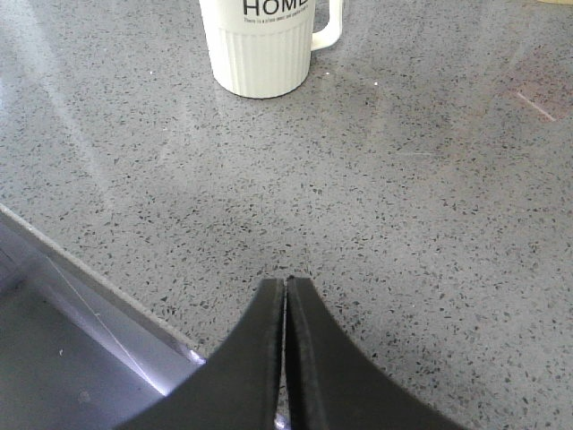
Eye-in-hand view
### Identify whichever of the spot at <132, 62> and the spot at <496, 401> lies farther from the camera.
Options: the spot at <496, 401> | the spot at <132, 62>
the spot at <132, 62>

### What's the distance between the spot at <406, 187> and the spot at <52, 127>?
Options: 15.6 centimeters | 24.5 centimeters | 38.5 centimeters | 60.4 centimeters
24.5 centimeters

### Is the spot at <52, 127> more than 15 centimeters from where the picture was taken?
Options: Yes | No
Yes

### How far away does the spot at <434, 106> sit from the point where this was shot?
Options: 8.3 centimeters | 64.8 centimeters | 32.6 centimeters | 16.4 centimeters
32.6 centimeters

